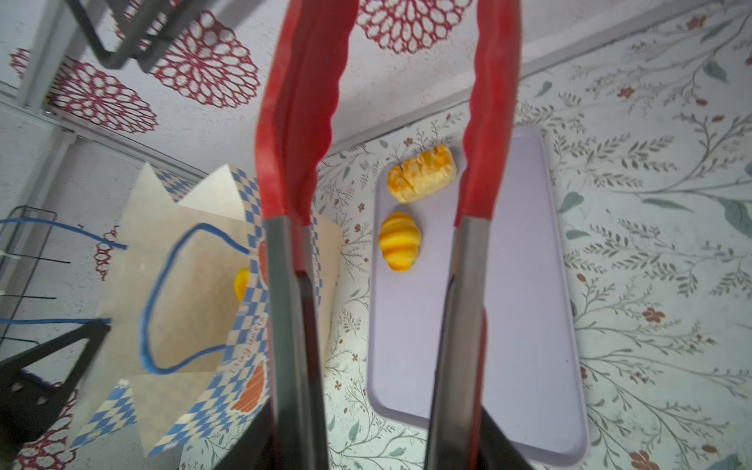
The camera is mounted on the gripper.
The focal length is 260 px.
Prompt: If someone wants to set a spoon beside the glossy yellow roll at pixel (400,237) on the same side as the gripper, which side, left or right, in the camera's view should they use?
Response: Left

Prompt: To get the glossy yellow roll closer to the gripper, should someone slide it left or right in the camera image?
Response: Left

